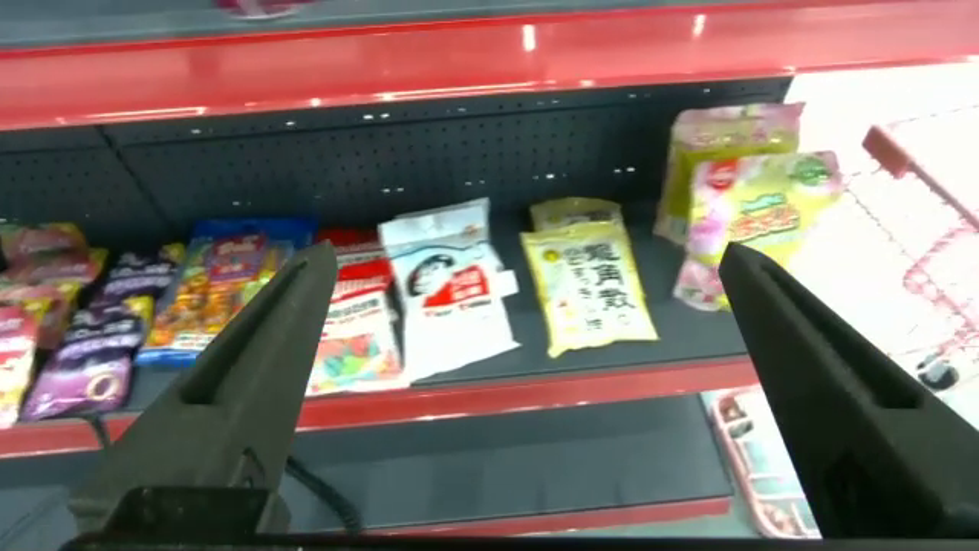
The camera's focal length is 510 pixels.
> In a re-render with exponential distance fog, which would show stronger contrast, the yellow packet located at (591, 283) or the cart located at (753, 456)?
the yellow packet
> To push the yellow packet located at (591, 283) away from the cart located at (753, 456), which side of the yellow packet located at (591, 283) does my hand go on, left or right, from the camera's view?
right
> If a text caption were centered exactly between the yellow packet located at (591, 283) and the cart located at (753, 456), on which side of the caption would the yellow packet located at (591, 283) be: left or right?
left
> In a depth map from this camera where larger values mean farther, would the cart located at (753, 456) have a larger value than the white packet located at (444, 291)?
yes
